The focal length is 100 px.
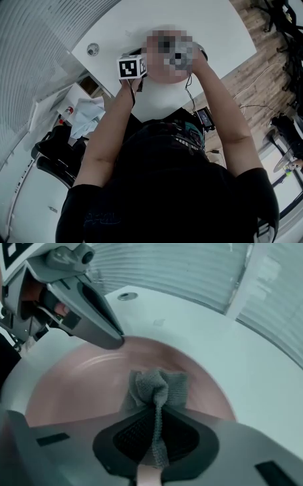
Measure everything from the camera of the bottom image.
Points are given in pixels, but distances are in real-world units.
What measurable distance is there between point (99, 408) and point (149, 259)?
0.426m

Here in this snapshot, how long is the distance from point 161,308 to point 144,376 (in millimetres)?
196

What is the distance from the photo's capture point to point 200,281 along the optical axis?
0.215 meters

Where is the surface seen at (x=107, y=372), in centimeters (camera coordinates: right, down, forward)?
(-6.2, 1.2, 13.8)

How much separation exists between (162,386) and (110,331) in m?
0.086

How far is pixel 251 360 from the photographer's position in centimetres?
14.3

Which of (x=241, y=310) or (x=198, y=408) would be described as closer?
(x=198, y=408)

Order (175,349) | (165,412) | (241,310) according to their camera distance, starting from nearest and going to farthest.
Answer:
1. (165,412)
2. (175,349)
3. (241,310)

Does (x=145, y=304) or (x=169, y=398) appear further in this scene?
(x=145, y=304)

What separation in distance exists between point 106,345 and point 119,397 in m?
0.068

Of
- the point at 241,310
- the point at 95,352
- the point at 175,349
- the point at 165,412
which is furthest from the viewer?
the point at 241,310

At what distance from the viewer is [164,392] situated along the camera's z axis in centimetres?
11.2

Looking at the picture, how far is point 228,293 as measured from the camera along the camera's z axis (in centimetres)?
18.8

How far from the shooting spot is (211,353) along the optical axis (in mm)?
155

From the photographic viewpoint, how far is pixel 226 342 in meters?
0.167

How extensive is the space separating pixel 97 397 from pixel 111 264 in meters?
0.550

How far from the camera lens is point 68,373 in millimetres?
126

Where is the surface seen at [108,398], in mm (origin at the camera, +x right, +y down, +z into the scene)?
(-56, 45, 123)

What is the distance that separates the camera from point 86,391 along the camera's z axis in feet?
0.418

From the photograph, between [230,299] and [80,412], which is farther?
[230,299]

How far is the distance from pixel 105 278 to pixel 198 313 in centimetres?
53.7

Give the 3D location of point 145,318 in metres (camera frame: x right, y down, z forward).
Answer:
(-0.014, -0.100, 0.205)

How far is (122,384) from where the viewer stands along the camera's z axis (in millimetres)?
132
